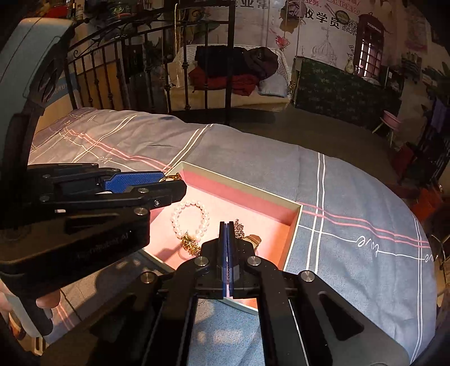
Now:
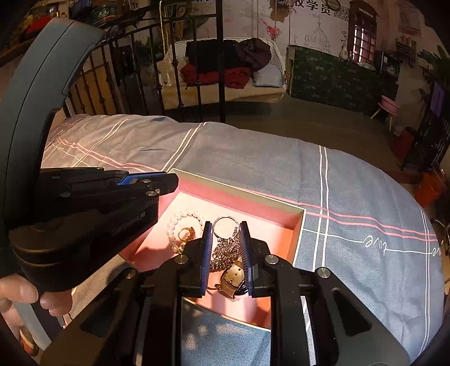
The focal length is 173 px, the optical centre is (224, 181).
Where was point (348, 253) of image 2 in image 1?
[341, 250]
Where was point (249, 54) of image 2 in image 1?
[257, 63]
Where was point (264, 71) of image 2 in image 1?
[271, 80]
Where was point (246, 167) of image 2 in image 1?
[248, 166]
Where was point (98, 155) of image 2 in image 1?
[106, 147]
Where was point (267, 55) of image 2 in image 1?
[275, 65]
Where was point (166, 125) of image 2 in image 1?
[174, 124]
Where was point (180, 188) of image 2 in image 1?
[187, 180]
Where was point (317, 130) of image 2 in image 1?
[318, 141]
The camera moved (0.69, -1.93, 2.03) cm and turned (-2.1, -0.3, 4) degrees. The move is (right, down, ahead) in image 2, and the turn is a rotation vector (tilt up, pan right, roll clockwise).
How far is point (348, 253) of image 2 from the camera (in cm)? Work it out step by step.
Match in image 1: (341, 250)
Lens distortion: too large to triangulate
Depth by eye ≈ 18.8 cm
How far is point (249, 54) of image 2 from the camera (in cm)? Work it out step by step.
Match in image 1: (257, 63)
Lens distortion: too large to triangulate
Depth by eye ≈ 122.3 cm
